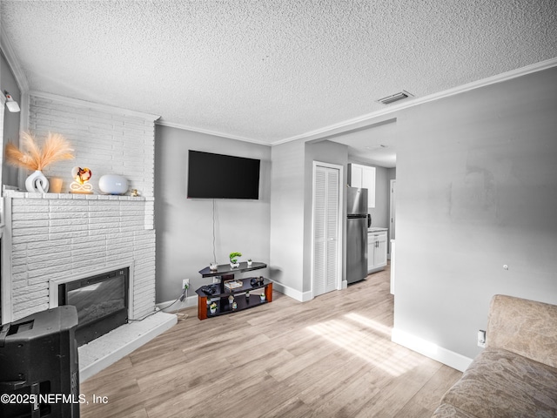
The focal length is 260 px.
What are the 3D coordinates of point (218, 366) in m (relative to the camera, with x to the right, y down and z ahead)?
(-0.53, 1.38, 2.30)

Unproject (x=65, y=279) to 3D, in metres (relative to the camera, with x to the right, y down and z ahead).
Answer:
(-1.92, 0.64, 2.36)

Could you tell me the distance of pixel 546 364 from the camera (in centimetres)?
154

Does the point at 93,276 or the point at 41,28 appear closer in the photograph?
the point at 41,28

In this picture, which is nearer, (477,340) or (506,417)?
(506,417)

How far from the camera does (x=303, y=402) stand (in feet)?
6.16

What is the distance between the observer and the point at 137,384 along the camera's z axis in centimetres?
205

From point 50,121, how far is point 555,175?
4.28m

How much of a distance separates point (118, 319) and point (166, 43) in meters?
2.67

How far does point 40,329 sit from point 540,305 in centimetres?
280

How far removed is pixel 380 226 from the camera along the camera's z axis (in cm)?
687

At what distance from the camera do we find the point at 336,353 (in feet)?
8.26

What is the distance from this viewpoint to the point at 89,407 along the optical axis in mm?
1815

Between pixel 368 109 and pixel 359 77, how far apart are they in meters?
0.75

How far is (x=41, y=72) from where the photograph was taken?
6.98 feet

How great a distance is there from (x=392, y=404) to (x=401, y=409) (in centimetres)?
6

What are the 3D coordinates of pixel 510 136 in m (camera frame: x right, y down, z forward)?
(1.80, -0.56, 2.03)

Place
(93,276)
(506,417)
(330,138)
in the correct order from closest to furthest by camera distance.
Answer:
(506,417)
(93,276)
(330,138)

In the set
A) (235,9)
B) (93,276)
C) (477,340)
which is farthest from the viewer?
(93,276)

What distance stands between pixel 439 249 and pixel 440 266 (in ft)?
0.52

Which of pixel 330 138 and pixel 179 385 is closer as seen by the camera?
pixel 179 385

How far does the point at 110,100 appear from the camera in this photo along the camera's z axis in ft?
8.76

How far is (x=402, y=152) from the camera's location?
2.66 metres
